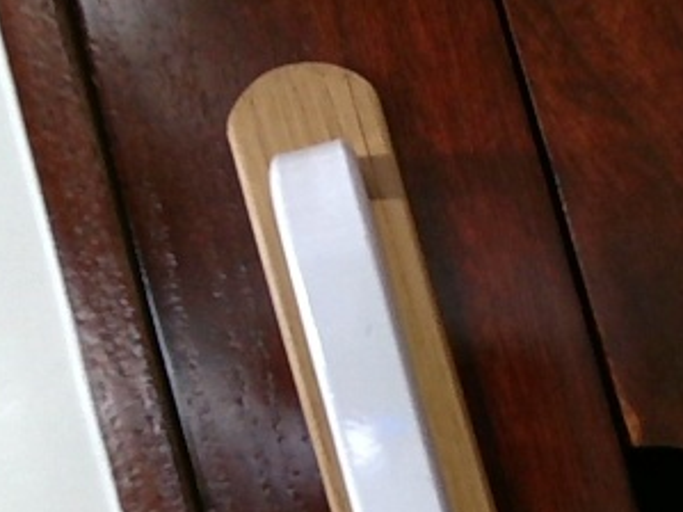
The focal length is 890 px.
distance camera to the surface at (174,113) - 17.9 cm
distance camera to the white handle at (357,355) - 13.8 cm
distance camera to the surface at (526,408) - 16.3 cm
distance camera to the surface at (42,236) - 18.0 cm
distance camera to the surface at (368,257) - 14.0 cm
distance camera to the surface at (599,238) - 16.5 cm
